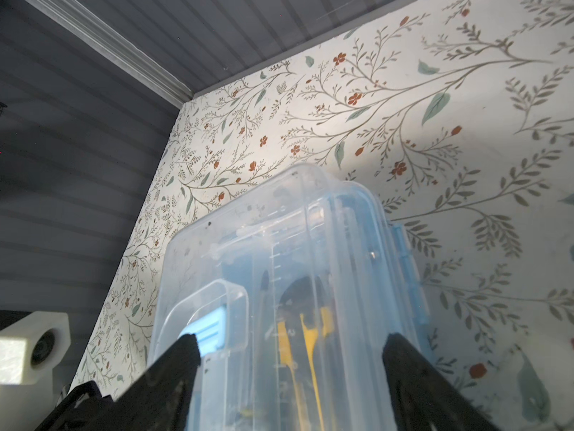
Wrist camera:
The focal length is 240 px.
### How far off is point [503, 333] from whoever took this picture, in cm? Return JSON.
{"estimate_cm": 14.5}

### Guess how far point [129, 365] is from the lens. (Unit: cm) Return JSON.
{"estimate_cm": 41.6}

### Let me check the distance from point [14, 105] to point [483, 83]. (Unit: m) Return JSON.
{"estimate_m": 0.751}

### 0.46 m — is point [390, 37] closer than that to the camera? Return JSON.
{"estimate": true}

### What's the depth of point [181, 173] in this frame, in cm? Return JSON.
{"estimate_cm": 52.1}

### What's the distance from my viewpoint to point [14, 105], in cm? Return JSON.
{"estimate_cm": 47.3}

